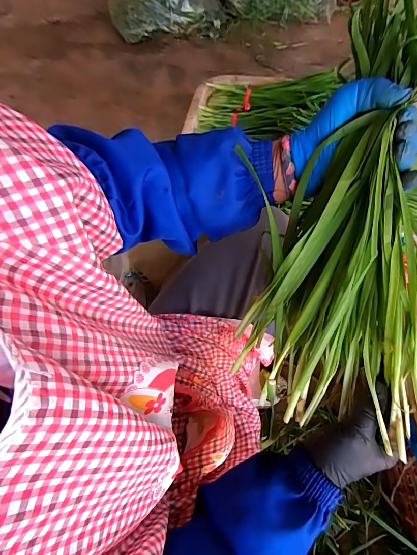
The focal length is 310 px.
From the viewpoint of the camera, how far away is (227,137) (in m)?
0.323

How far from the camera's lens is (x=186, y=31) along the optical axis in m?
1.787

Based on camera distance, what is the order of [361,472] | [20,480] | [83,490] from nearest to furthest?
[20,480] → [83,490] → [361,472]

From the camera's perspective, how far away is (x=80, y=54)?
6.034 ft

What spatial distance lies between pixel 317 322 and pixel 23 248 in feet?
0.760

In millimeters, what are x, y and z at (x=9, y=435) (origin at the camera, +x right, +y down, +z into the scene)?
(-82, 69, 139)

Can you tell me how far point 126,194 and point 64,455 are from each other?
229 millimetres

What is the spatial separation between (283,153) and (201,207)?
0.094 meters

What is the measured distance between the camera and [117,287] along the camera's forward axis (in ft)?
0.918

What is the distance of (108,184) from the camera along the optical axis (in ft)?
1.034

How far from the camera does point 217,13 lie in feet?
5.938

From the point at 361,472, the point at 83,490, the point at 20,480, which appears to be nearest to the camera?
the point at 20,480

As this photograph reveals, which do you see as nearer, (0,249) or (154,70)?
(0,249)

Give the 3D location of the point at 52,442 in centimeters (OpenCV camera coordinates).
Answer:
(-7.4, 8.4, 15.6)

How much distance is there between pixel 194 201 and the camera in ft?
1.071

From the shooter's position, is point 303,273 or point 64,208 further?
point 303,273

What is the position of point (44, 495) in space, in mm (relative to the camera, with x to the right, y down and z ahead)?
(-82, 114, 160)

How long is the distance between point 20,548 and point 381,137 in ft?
1.186

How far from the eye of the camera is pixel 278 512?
23.1 centimetres

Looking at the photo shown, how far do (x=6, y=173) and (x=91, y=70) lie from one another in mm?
1935

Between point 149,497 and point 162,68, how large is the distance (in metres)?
1.817

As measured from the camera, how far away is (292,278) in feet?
0.928

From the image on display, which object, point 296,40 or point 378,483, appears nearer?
point 378,483
